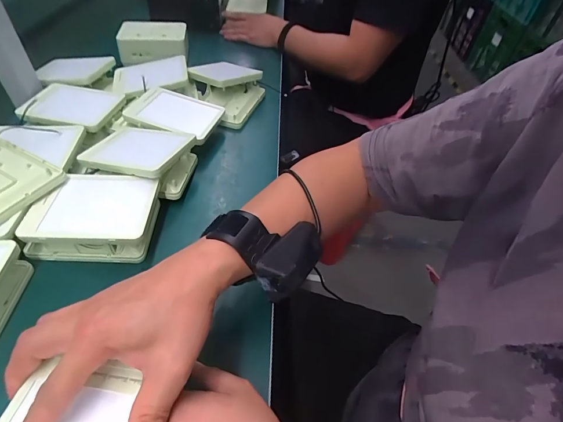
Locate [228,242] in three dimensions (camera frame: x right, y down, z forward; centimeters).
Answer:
(-4.1, 2.4, 24.5)

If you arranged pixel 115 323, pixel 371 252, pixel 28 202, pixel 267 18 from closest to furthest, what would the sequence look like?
pixel 115 323, pixel 28 202, pixel 267 18, pixel 371 252

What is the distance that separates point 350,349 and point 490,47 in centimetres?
235.4

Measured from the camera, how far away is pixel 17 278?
0.321 meters

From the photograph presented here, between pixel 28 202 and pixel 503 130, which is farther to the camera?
pixel 28 202

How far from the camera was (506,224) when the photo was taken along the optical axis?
264 millimetres

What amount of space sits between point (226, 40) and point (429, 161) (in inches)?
28.51

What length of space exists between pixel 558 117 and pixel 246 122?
427 millimetres

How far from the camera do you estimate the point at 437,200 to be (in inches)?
11.78

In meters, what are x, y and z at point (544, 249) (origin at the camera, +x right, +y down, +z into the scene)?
(0.167, 0.025, 0.227)

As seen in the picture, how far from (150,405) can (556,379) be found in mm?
247

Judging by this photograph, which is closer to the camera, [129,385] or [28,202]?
[129,385]

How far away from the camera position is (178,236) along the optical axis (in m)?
0.414

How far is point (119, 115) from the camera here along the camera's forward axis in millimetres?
505

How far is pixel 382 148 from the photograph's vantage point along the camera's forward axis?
1.054 feet

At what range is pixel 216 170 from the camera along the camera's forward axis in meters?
0.487

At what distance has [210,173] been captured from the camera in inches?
19.28

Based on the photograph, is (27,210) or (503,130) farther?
(27,210)

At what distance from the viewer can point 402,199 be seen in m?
0.313

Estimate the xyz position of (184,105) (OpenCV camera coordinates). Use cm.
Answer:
(-16.8, -18.0, 54.2)

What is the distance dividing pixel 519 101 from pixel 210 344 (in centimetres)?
34.2

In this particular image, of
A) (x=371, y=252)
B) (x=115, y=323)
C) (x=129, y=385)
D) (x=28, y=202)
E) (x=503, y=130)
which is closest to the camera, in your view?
(x=115, y=323)

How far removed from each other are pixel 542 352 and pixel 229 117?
48.0 centimetres
